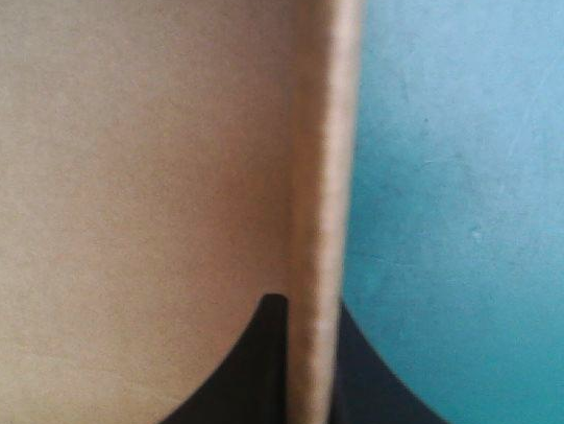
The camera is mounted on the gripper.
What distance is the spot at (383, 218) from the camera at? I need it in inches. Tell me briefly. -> Roughly 6.3 inches from the viewpoint.
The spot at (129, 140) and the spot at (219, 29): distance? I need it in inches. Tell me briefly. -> roughly 1.7 inches
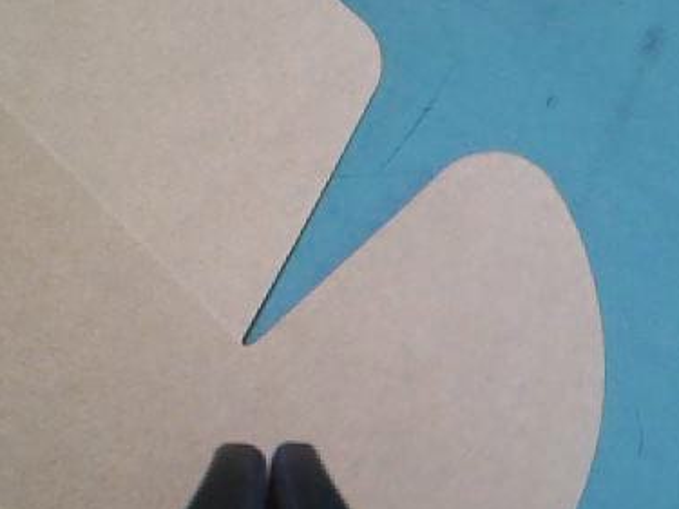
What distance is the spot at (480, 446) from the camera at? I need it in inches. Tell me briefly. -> Roughly 9.9 inches from the viewpoint.
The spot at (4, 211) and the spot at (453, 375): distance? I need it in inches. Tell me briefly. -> roughly 5.5 inches
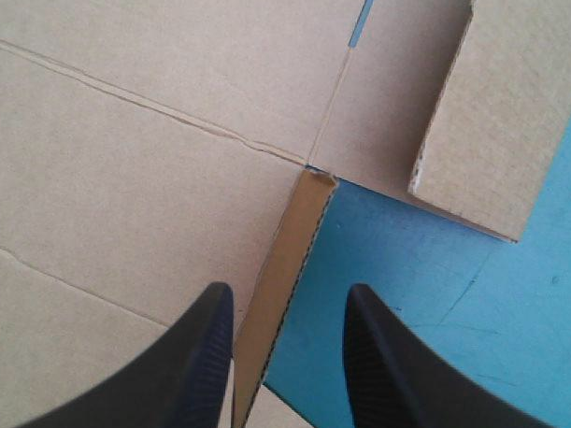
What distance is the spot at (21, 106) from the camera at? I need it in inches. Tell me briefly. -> Roughly 9.2 inches from the viewpoint.
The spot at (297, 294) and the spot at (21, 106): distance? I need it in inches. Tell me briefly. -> roughly 6.6 inches
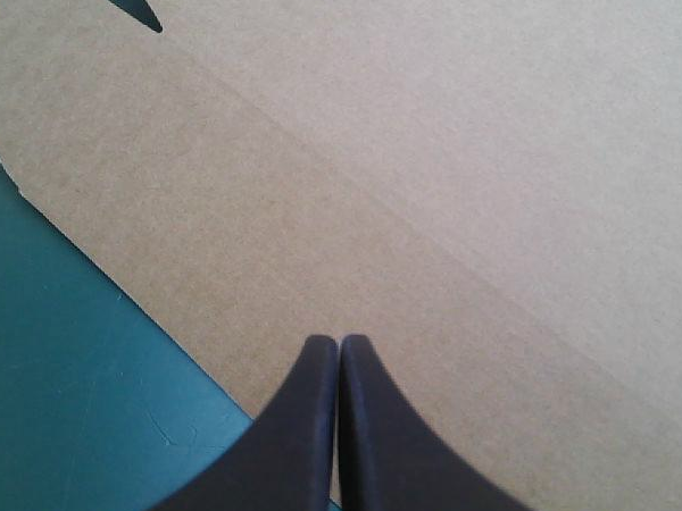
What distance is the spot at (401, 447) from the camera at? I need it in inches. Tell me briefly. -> Roughly 3.1 inches from the viewpoint.
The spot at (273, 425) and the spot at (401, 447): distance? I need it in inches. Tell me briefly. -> roughly 0.7 inches
